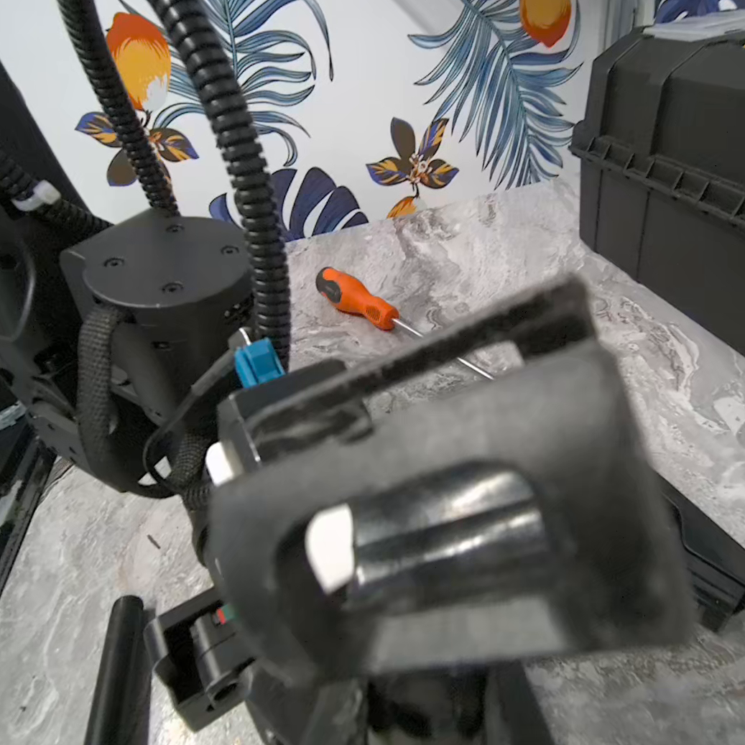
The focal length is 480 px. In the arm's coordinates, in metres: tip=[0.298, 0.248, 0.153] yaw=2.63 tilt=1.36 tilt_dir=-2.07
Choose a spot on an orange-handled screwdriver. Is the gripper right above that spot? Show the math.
Orange-handled screwdriver: at (360, 304)
Going straight down, the gripper lands: below the image
Offset right in the image ≈ -0.083 m
Offset up in the image ≈ 0.372 m
Image right, in the arm's axes = (cos(yaw), sin(yaw)) = (cos(2.63), sin(2.63)) = (-0.872, 0.490)
Image up, in the arm's axes = (-sin(yaw), cos(yaw)) = (-0.490, -0.872)
Move = offset right · image right + offset up · image up = -0.083 · (-0.872, 0.490) + 0.372 · (-0.490, -0.872) = (-0.110, -0.365) m
Goal = tip + move = (0.298, 0.248) + (-0.110, -0.365) = (0.188, -0.117) m
Distance to move = √((-0.110)² + (-0.365)²) = 0.381 m
Lined up (within 0.02 m)? 0.381 ≥ 0.02, so no
